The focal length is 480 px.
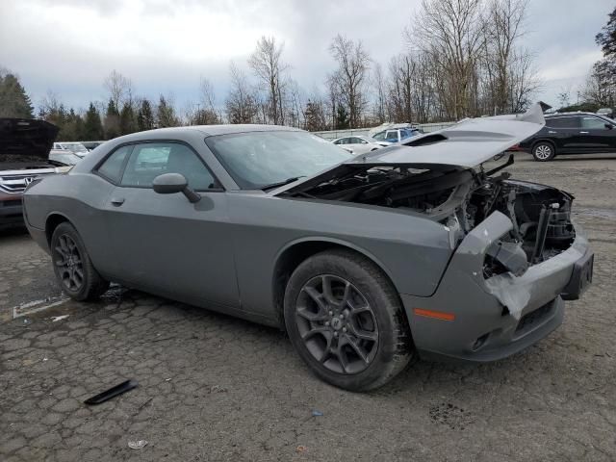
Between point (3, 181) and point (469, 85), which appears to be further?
point (469, 85)

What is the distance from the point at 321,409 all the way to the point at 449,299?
894 millimetres

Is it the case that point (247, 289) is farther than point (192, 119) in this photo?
No

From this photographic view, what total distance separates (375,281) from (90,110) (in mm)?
65622

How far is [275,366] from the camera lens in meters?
3.05

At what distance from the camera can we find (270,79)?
144ft

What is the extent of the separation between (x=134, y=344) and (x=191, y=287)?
0.62 meters

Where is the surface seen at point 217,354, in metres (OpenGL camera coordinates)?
(-0.61, -0.84, -3.27)

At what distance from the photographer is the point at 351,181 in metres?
3.37

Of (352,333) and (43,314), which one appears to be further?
(43,314)

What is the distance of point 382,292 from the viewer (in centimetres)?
248

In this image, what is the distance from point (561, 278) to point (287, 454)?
171cm

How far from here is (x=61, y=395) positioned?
287 centimetres

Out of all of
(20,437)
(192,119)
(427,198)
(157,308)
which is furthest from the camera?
(192,119)

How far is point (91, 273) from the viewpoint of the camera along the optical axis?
14.0 feet

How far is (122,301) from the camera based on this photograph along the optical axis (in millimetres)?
4492

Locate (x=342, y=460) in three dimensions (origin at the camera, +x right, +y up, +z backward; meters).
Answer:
(0.15, -1.02, -2.14)

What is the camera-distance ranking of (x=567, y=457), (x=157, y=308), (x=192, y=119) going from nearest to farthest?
(x=567, y=457) → (x=157, y=308) → (x=192, y=119)

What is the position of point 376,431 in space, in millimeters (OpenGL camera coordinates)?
(332, -970, -2342)

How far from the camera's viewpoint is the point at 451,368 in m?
2.96

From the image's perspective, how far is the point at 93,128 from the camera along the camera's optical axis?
5891 centimetres

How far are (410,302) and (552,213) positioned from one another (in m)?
1.34

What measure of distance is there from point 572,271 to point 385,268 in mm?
1105
